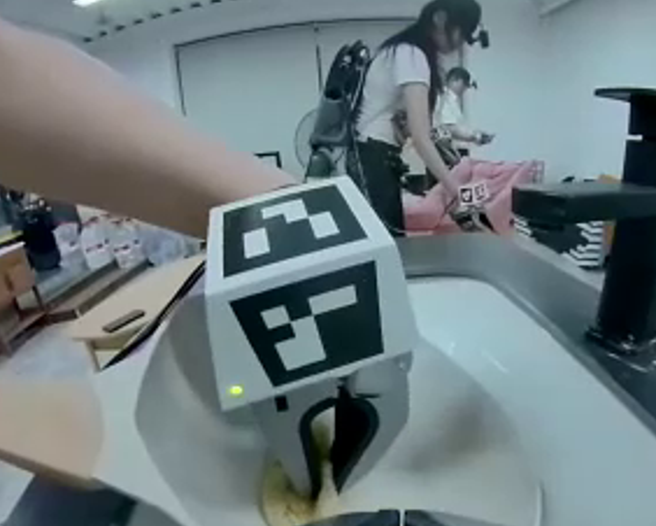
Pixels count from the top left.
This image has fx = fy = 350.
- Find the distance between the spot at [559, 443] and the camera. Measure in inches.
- About 7.9 inches.
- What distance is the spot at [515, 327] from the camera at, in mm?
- Roughly 303 millimeters.
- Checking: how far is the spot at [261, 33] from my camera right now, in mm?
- Close to 4172 millimeters.
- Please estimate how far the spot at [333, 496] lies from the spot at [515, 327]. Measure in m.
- Best guess: 0.229 meters.
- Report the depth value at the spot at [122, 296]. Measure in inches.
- Depth: 66.9 inches.
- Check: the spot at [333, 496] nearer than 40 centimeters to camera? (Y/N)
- Y.
